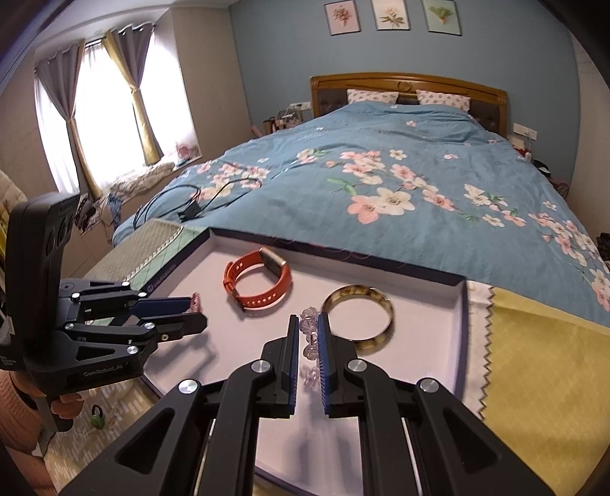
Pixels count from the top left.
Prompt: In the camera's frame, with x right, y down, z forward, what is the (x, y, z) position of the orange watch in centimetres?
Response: -3.3, -0.3, 22.8

